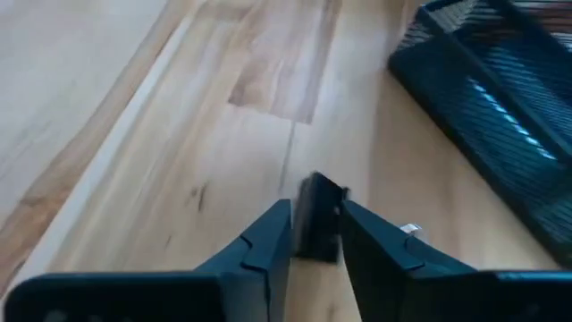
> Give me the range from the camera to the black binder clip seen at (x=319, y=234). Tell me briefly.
11.4cm.
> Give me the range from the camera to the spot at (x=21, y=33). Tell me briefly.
15.3cm.
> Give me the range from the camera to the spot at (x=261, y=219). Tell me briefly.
8.5cm.
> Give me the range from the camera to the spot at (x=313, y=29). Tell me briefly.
18.0cm.
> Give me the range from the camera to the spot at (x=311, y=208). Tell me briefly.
11.7cm.
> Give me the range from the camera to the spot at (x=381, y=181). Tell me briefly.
13.8cm.
